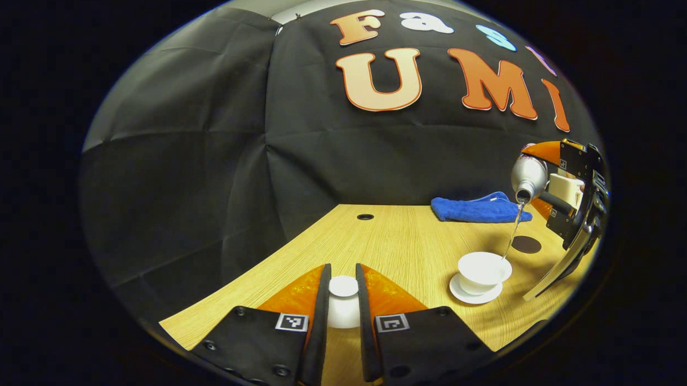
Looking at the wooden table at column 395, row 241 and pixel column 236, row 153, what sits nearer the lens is the wooden table at column 395, row 241.
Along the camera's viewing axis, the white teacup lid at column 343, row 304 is 93 mm out.
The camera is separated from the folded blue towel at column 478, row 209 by 470 mm.
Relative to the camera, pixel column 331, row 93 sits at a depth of 604 mm.
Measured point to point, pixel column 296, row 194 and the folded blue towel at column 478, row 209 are 719 mm apart.
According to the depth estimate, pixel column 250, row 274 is 265 mm from the camera.
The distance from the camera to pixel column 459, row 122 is 491 mm.
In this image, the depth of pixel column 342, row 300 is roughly 96 mm.
